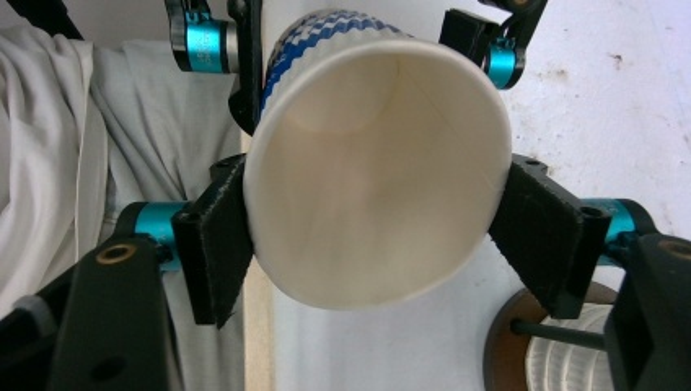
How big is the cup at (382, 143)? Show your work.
Actual size: about 7.4 cm
Endpoints: (345, 308), (407, 34)
Size in the image = sqrt((407 - 345)^2 + (308 - 34)^2) = 281 px
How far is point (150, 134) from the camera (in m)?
0.295
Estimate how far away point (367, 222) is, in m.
0.131
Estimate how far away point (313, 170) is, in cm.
14.6
